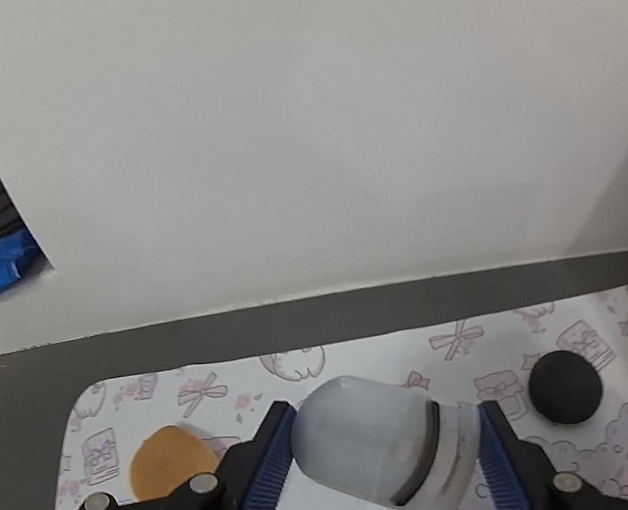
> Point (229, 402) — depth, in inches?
I'd estimate 9.6 in.
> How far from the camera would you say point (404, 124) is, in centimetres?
21.3 cm.
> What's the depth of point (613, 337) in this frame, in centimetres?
Depth: 20.8 cm.
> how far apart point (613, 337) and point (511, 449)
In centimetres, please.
Approximately 21.4 cm.
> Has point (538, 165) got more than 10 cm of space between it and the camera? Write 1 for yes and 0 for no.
1
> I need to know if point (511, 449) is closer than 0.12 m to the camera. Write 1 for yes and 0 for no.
1
